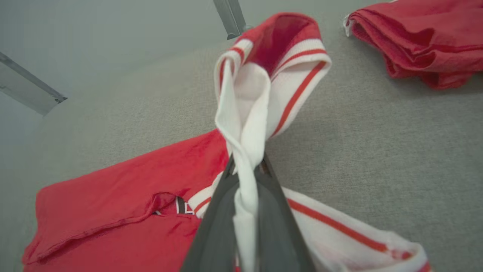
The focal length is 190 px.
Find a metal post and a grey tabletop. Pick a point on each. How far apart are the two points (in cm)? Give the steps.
Metal post: pixel (230, 16), depth ≈ 56.3 cm
Grey tabletop: pixel (377, 151), depth ≈ 15.6 cm
Difference in the image plane ≈ 40.6 cm
Depth difference = 56.3 - 15.6 = 40.7 cm
Total distance = sqrt(difference in the image plane^2 + depth difference^2) = sqrt(40.6^2 + 40.7^2) = 57.5 cm
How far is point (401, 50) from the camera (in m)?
0.160
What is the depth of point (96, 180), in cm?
22.5
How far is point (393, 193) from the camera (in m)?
0.139
